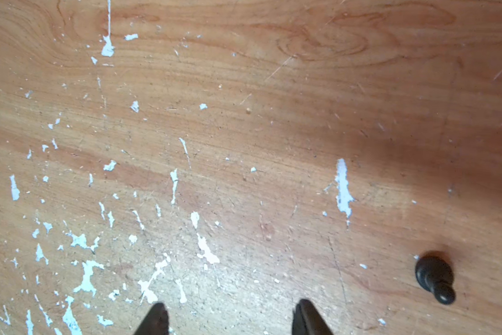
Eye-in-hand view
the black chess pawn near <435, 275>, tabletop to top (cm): 2.3
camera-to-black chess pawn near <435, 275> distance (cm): 14.0
